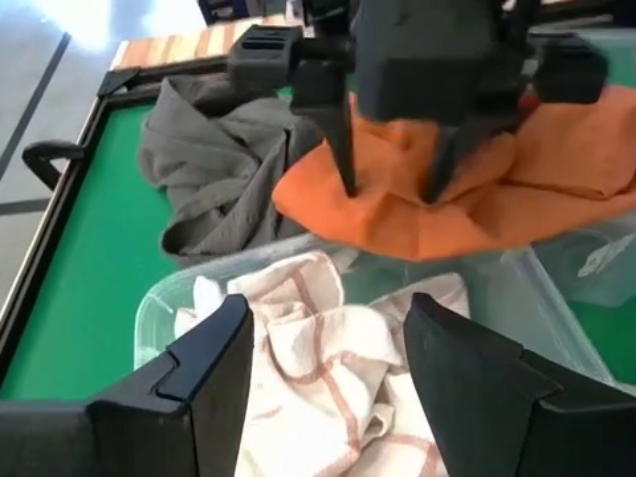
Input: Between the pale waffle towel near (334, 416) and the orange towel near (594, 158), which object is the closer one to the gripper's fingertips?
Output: the pale waffle towel
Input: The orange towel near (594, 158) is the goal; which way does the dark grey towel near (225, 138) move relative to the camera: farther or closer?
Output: closer
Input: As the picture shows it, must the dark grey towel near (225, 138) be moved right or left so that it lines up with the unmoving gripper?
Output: right
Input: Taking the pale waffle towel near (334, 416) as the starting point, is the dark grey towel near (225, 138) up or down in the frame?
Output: up
